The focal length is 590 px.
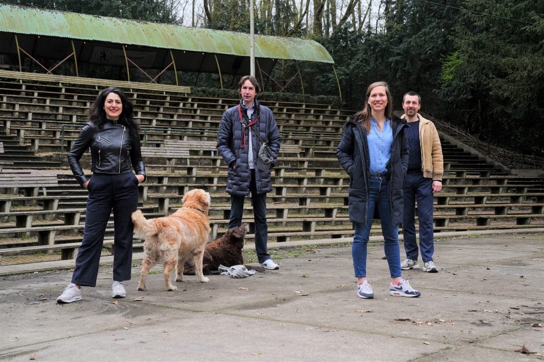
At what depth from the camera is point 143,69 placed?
31.8 m

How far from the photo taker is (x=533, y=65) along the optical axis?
19.1 metres

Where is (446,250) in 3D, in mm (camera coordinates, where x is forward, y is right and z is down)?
(9211, 2728, 1084)

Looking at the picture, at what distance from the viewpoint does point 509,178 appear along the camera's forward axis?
19.0 m

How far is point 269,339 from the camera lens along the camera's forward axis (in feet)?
12.4

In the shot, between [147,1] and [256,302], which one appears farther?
[147,1]

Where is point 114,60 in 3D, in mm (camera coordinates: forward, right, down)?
(29234, -7799, -5969)

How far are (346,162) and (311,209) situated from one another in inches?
324

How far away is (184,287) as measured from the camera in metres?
5.97

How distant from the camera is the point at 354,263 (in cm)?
542

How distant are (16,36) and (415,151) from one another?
22.3 meters

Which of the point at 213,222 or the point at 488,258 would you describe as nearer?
the point at 488,258

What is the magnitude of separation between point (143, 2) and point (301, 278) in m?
33.3

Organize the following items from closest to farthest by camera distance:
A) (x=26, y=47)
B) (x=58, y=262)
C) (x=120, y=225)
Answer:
(x=120, y=225)
(x=58, y=262)
(x=26, y=47)

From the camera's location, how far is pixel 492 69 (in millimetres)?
22141

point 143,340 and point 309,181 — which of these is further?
point 309,181

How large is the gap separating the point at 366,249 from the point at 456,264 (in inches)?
109

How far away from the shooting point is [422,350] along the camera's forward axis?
3527 mm

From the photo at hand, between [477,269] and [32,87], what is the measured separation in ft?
69.4

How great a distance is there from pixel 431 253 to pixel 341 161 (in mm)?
2347

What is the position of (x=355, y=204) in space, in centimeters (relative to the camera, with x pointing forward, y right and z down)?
(529, 75, 21)

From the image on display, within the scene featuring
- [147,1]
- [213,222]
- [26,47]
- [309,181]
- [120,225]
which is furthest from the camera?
[147,1]

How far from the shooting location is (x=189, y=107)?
24.9 m
